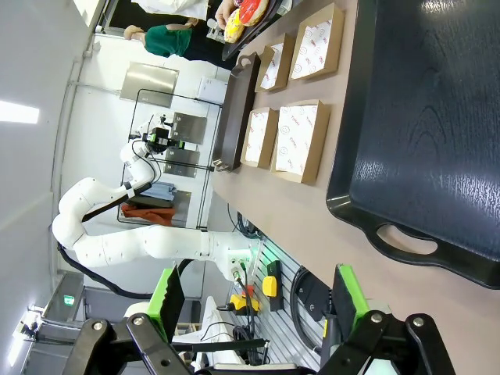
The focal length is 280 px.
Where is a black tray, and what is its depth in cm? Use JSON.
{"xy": [240, 93], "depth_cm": 88.8}
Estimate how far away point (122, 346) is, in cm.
8.6
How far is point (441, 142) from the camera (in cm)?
24.6
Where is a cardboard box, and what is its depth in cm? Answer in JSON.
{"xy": [266, 142], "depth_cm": 63.6}
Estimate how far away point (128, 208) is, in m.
3.910
